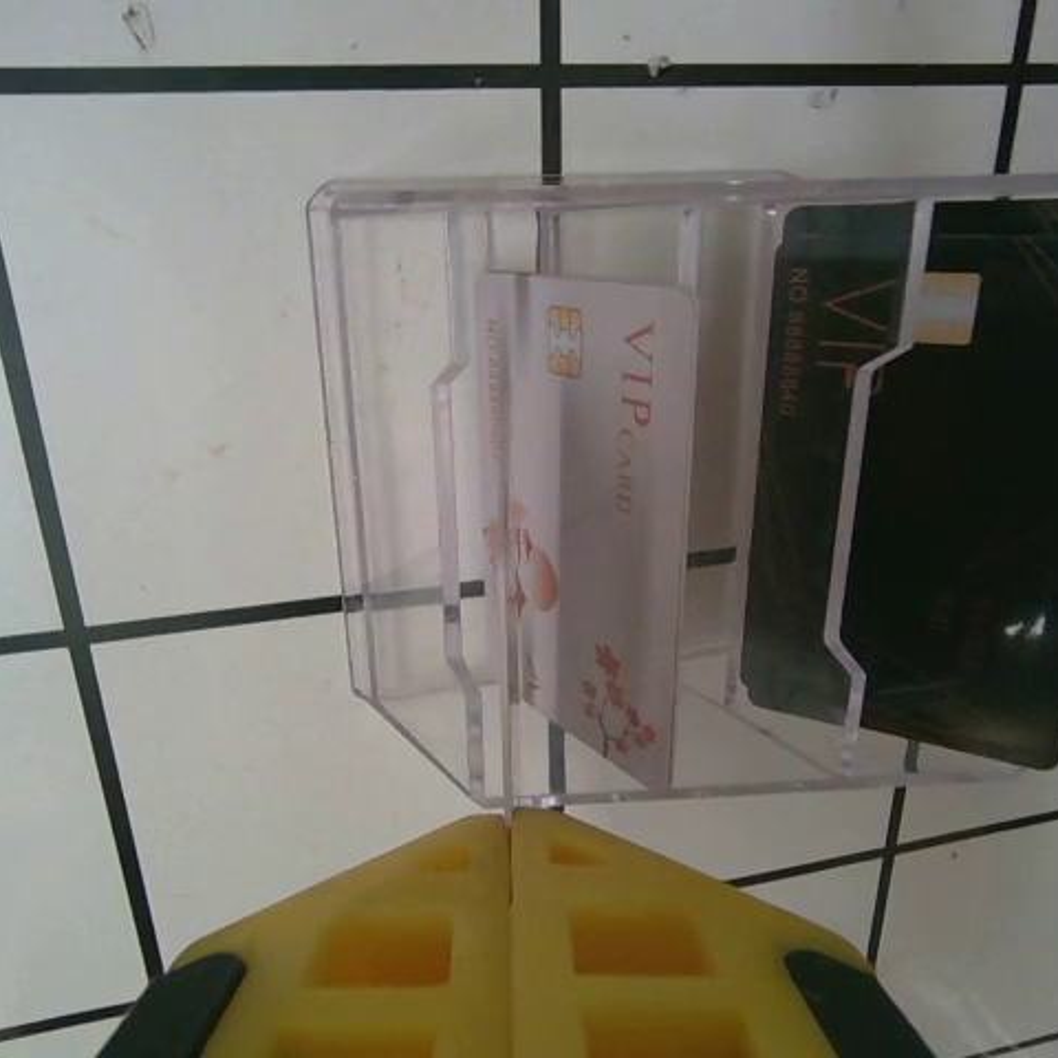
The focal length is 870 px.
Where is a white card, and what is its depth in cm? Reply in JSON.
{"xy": [585, 358], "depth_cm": 14.3}
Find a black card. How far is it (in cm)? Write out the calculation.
Pixel: (1006, 424)
Edge pixels: (874, 726), (992, 202)
Apparent size = sqrt((992 - 874)**2 + (726 - 202)**2) = 537 px
Actual size ~ 9.0 cm
Distance from the camera = focal length * actual size / apparent size = 870 * 9.0 / 537 = 14.6 cm
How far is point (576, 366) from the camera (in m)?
0.145
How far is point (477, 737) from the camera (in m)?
0.203
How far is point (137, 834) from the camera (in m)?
0.193
